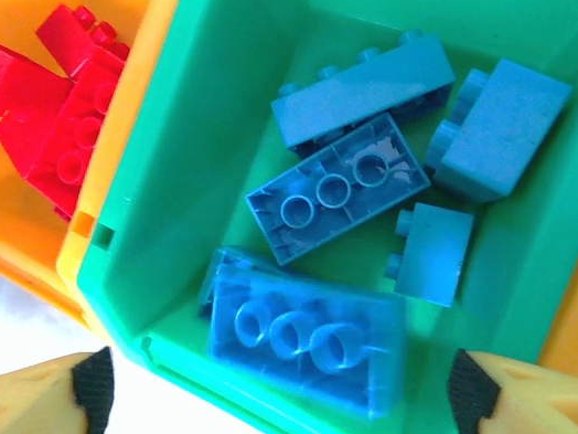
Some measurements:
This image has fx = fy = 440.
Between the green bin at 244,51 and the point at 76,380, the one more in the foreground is the point at 76,380.
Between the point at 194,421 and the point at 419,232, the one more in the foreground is the point at 419,232.
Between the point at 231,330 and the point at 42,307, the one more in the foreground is the point at 231,330.
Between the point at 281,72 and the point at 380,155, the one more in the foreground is the point at 380,155.
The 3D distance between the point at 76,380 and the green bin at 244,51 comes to 11.8 cm.
